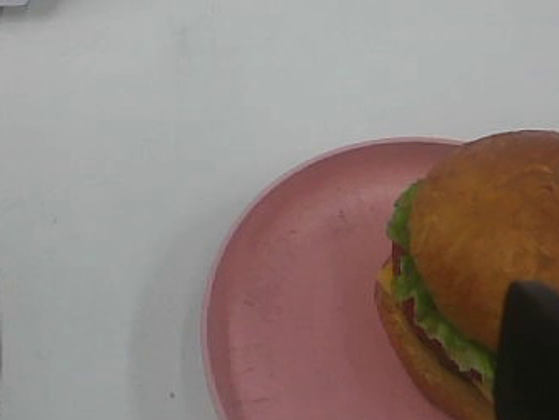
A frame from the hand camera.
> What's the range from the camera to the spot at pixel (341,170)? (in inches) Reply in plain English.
The spot at pixel (341,170) lies at roughly 16.2 inches from the camera.
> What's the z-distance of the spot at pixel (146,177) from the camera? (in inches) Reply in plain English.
In camera coordinates, the spot at pixel (146,177) has a depth of 17.4 inches.
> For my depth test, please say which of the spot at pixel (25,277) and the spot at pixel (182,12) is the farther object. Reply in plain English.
Of the spot at pixel (25,277) and the spot at pixel (182,12), the one with the larger depth is the spot at pixel (182,12).
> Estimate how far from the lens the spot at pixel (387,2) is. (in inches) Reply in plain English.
The camera's distance to the spot at pixel (387,2) comes out to 20.6 inches.
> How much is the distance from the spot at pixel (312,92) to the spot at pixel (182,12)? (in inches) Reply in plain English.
The vector from the spot at pixel (312,92) to the spot at pixel (182,12) has a length of 4.3 inches.
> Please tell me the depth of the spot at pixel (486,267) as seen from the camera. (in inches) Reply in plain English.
In camera coordinates, the spot at pixel (486,267) has a depth of 11.7 inches.
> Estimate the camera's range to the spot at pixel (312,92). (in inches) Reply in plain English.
The z-distance from the camera to the spot at pixel (312,92) is 18.8 inches.
